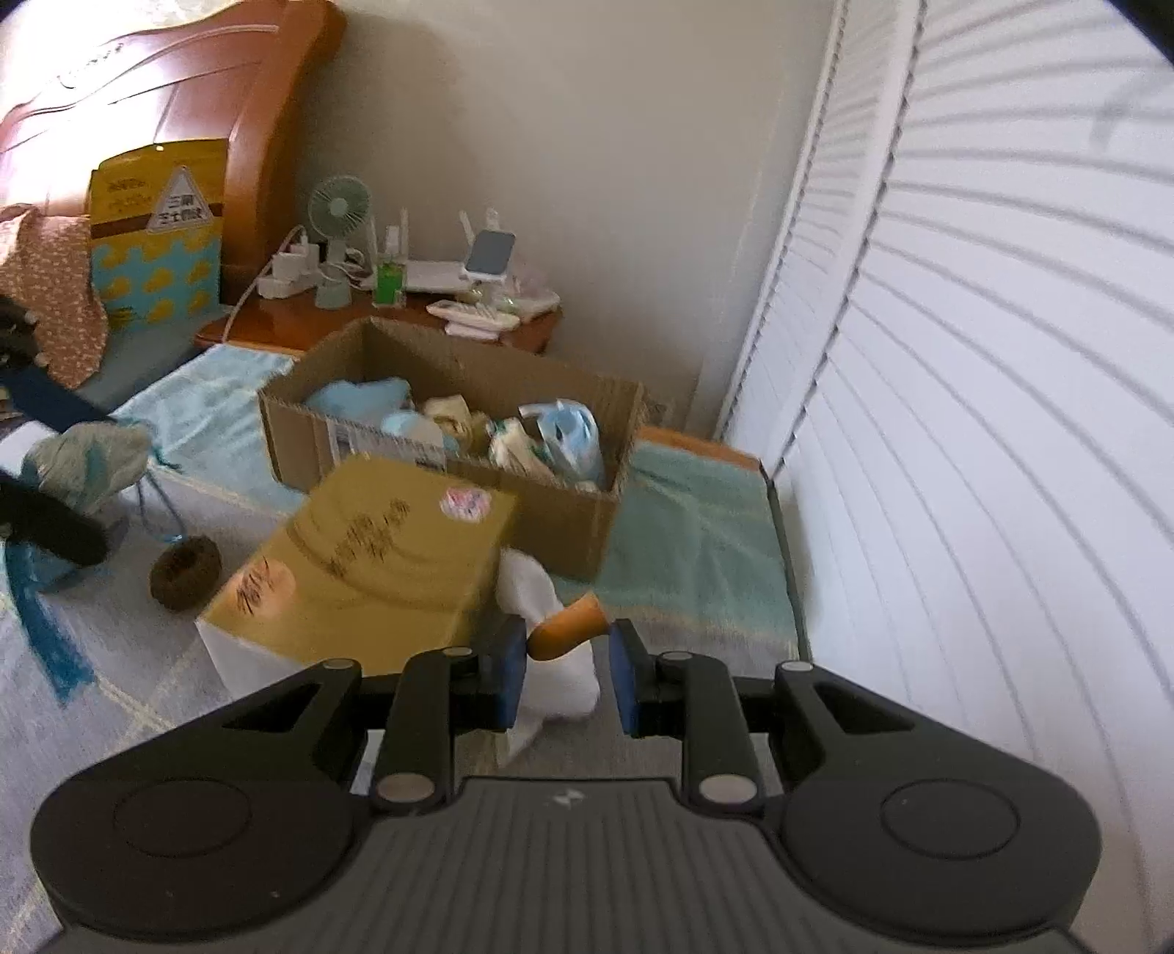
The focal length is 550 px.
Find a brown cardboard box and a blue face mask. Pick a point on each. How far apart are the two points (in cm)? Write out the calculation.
Brown cardboard box: at (564, 525), depth: about 28.3 cm
Blue face mask: at (569, 428), depth: about 33.1 cm
Offset in the image plane: about 5.7 cm
Depth offset = 33.1 - 28.3 = 4.8 cm
Distance = sqrt(offset in the image plane^2 + depth offset^2) = sqrt(5.7^2 + 4.8^2) = 7.5 cm
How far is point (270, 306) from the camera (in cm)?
74.2
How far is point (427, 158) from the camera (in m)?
0.821
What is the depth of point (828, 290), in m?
0.388
